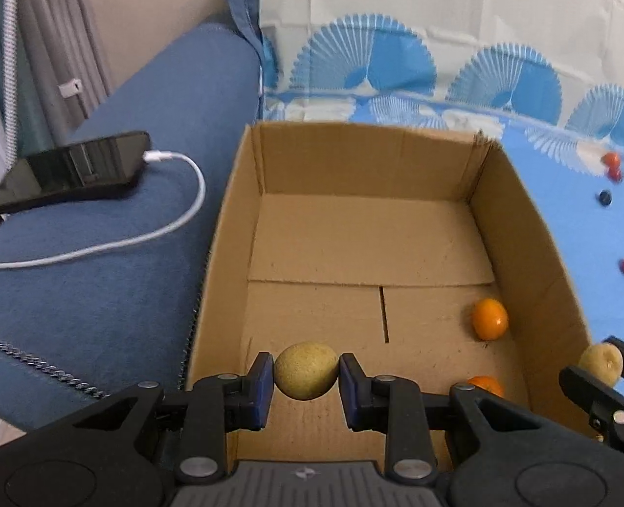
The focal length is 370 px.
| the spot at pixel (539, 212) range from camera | 29.3cm |
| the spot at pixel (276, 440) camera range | 26.5cm |
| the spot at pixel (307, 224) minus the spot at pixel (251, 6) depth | -13.1cm |
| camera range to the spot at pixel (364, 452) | 26.0cm |
